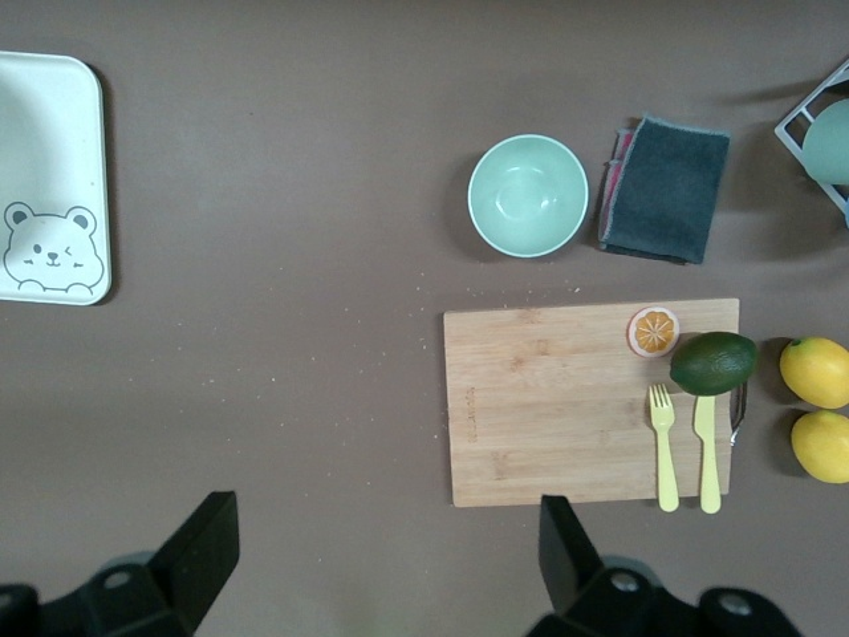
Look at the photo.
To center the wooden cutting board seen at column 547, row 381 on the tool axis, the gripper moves 150 millimeters right and 58 millimeters down.
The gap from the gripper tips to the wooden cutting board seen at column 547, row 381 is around 445 millimeters.
